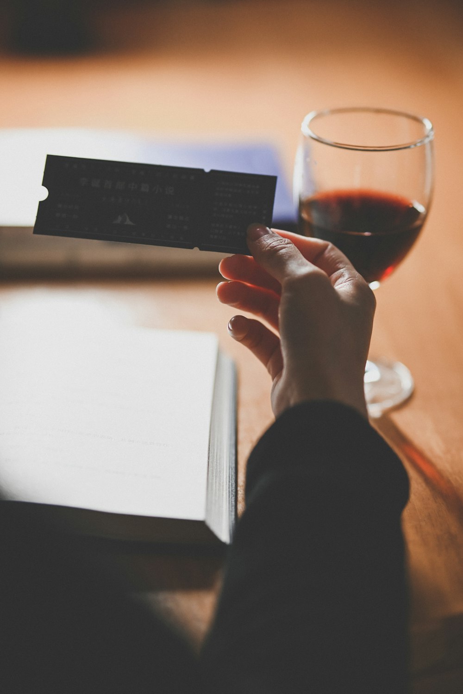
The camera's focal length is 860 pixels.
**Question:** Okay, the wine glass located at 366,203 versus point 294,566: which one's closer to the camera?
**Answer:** Point 294,566

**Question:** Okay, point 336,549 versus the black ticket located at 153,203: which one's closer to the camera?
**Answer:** Point 336,549

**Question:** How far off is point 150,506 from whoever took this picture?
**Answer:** 39.7 cm

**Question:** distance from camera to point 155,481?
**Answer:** 41.0 cm

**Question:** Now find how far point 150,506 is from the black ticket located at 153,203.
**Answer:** 15.4 cm

